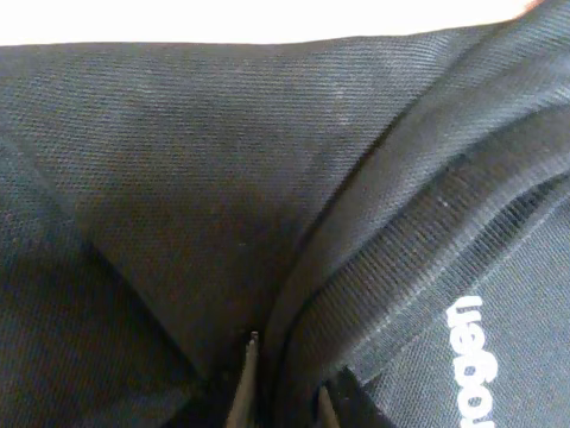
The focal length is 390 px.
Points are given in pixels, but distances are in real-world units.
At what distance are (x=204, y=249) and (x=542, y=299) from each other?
0.090 metres

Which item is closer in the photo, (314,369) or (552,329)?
(314,369)

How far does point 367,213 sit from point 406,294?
0.020 metres

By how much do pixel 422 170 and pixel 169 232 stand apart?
61 mm

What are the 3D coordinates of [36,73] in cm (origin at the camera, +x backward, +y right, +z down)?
(-8.7, -5.6, -3.2)

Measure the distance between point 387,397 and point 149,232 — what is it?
74 millimetres

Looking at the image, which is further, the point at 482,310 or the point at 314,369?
the point at 482,310

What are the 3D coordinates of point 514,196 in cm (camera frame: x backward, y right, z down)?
(-8.9, 5.4, -0.4)

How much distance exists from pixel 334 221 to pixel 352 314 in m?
0.022

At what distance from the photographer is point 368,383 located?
0.324 feet

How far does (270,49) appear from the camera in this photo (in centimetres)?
9.4

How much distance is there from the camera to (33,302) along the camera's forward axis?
9.2 cm

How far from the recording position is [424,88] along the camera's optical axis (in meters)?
0.097

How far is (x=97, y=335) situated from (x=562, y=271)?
0.402 feet

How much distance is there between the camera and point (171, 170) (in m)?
0.091

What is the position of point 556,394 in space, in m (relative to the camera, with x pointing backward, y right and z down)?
(-0.103, 0.074, 0.049)

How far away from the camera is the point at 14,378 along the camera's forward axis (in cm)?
9.2

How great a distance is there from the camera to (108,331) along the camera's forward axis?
0.308 ft

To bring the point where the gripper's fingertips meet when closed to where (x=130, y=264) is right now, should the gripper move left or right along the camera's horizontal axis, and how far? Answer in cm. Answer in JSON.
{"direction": "left", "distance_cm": 3.7}

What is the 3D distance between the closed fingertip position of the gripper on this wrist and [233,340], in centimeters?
1.2

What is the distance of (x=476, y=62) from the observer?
0.318 feet

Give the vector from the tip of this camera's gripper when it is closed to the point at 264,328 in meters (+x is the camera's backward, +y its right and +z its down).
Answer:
(0.000, -0.004, -0.006)

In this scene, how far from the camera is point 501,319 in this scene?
0.333ft
